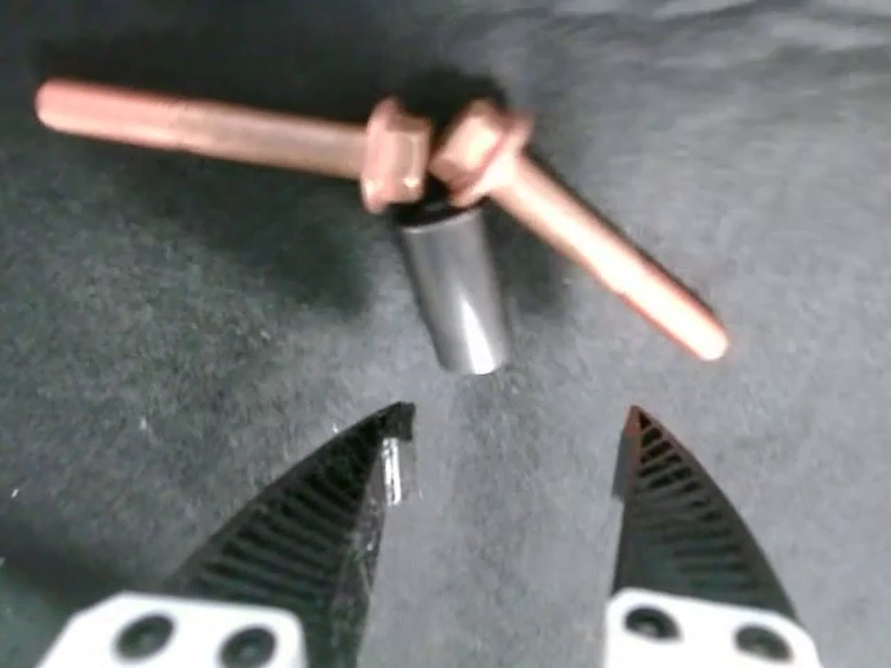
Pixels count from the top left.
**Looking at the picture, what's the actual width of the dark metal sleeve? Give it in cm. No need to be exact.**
2

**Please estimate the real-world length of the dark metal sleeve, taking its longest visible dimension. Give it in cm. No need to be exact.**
4

